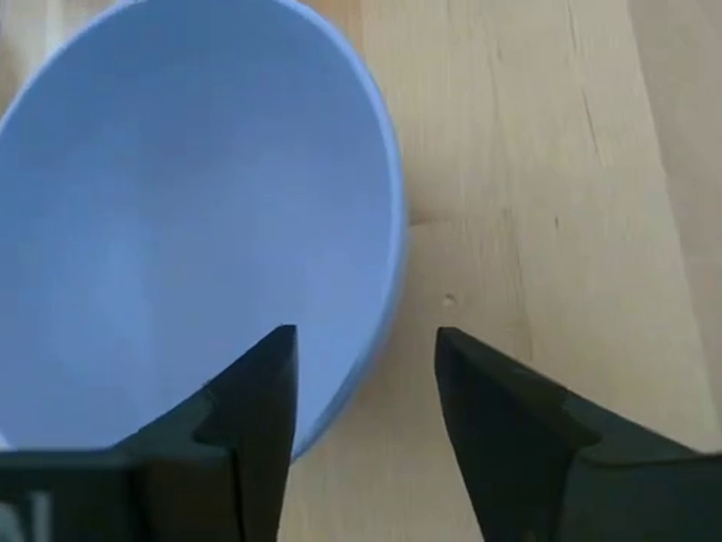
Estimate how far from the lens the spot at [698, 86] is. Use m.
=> 0.160 m
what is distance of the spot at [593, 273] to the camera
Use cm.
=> 16.2 cm
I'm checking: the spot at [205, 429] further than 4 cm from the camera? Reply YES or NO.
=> YES
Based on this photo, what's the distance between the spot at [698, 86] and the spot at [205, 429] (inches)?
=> 7.1 in
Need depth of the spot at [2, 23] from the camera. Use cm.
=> 27.3 cm
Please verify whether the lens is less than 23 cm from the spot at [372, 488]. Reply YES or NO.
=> YES
